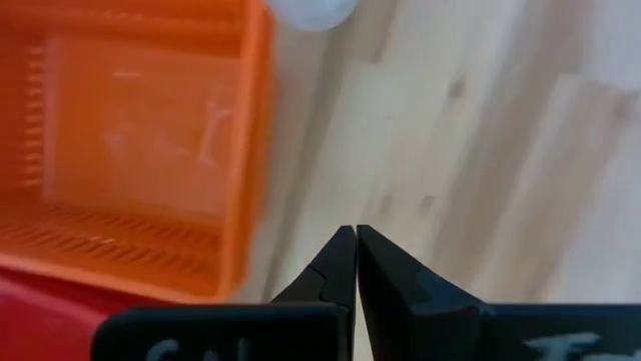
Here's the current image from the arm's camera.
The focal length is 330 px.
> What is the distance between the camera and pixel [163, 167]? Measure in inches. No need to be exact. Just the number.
9
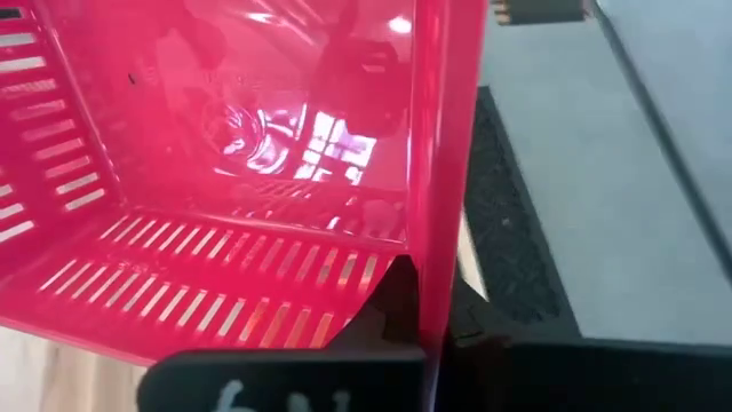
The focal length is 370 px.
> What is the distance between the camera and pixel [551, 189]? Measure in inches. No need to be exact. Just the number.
57
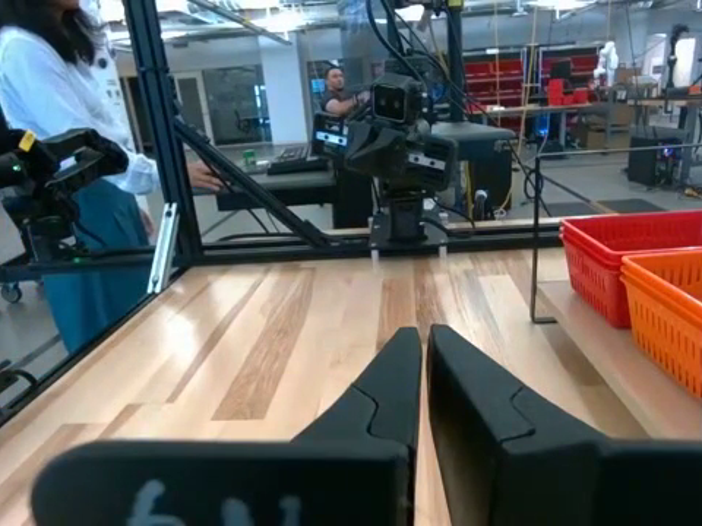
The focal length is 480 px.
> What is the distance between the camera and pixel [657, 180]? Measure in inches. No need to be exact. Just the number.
173
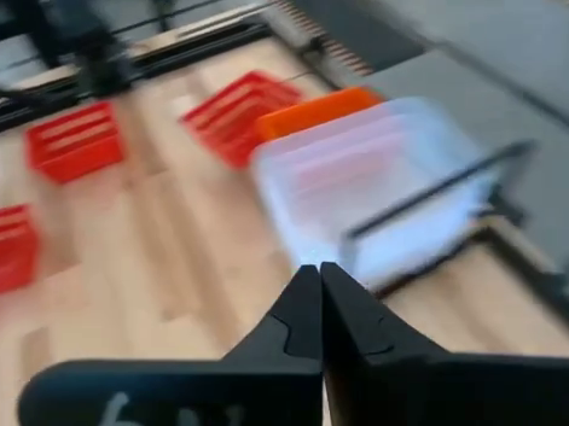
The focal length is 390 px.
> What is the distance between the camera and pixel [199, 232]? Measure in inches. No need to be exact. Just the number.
22
